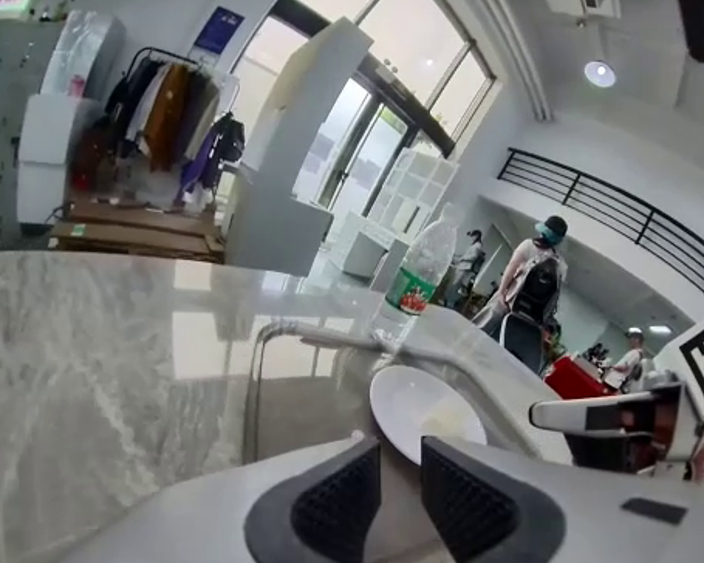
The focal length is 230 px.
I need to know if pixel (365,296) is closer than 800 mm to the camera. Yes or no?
Yes.
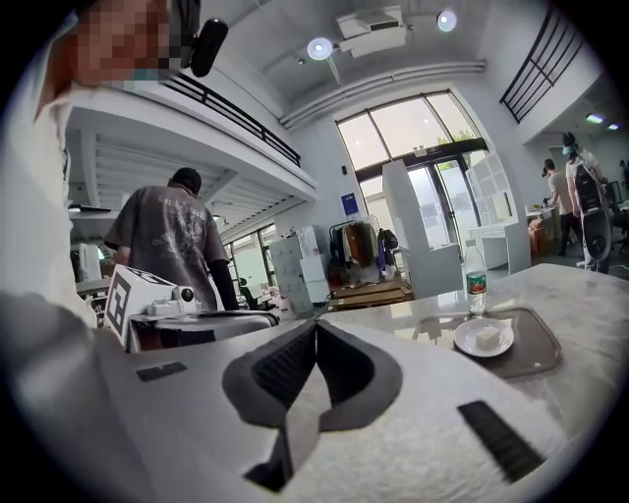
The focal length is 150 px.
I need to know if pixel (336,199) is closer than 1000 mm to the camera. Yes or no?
No.
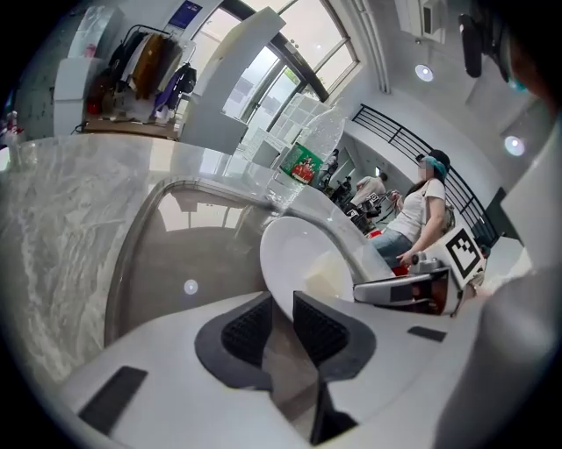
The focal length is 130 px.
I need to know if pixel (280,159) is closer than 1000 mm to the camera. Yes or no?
No.
